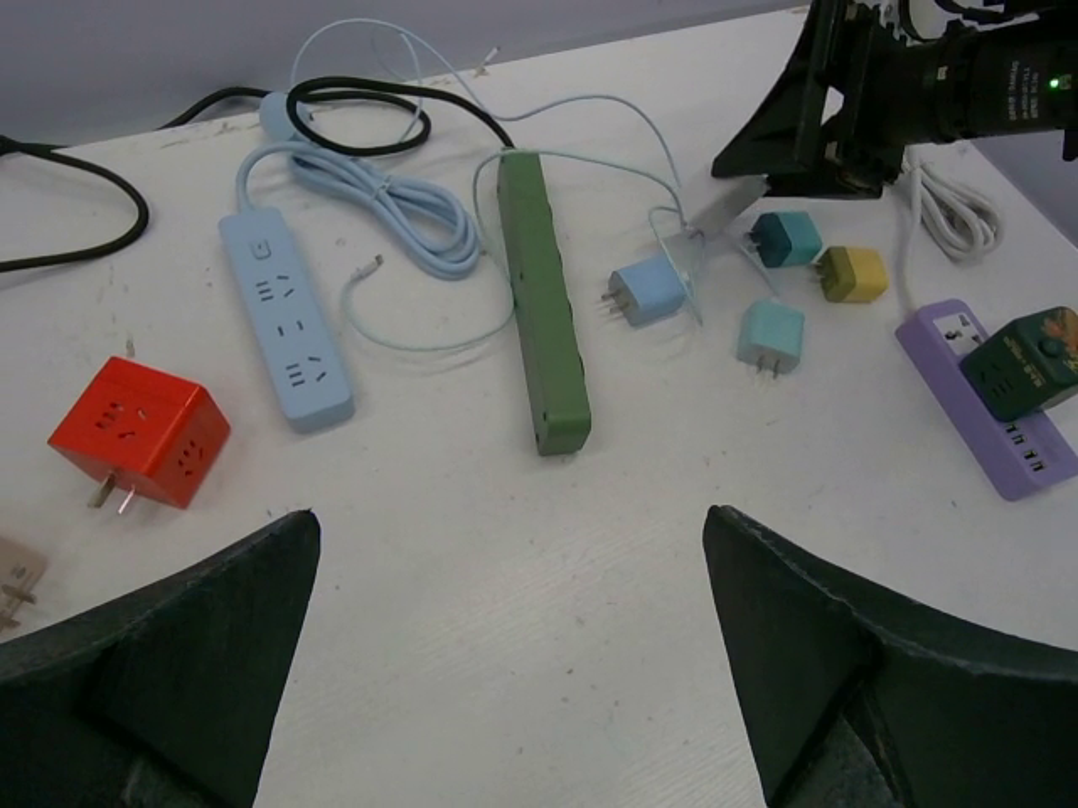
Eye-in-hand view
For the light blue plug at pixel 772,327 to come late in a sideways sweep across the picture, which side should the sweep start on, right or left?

Left.

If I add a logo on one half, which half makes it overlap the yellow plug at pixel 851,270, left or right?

Right.

